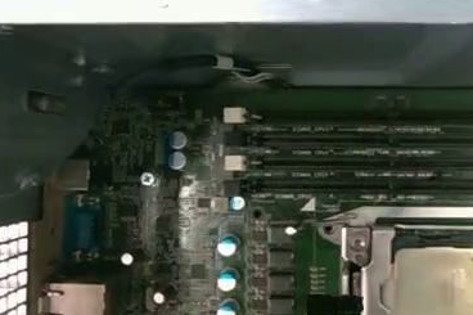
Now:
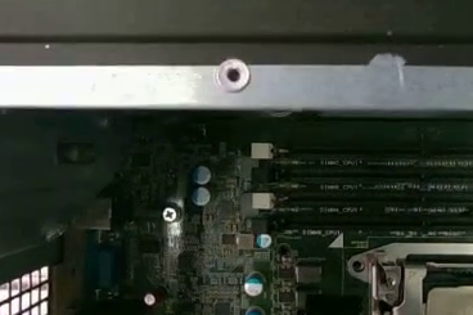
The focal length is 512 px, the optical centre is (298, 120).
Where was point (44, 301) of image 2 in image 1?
[23, 255]
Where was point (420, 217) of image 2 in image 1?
[390, 182]
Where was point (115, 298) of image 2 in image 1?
[94, 260]
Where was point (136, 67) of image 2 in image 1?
out of view
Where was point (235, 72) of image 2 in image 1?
out of view
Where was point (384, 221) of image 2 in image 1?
[355, 185]
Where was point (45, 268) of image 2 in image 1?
[24, 223]
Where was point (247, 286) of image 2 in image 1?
[220, 246]
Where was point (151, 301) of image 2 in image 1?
[128, 260]
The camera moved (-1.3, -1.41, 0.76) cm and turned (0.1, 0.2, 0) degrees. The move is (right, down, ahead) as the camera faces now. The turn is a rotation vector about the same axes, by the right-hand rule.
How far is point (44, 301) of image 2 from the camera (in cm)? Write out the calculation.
Same point in image 1: (23, 255)
Lens distortion: small
Corrected for the turn = (23, 255) rotated by (-0.1, -0.2, 0) degrees = (21, 256)
Shift in y = 256 - 301 = -45 px
Pixels from centre = 256 - 120 = 136 px
Depth = (focal length * move down - pixels from centre * move ahead) / shift = (512 * (-1.41) - 136 * 0.76) / (-45) = (-721.92 - 103.36) / (-45) = -825.28 / (-45) = 18.3 cm
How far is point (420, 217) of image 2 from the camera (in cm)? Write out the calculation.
Same point in image 1: (390, 182)
Lens distortion: small
Corrected for the turn = (390, 182) rotated by (-0.1, -0.2, 0) degrees = (388, 183)
Shift in y = 183 - 217 = -34 px
Pixels from centre = 183 - 120 = 63 px
Depth = (focal length * move down - pixels from centre * move ahead) / shift = (512 * (-1.41) - 63 * 0.76) / (-34) = (-721.92 - 47.88) / (-34) = -769.8 / (-34) = 22.6 cm
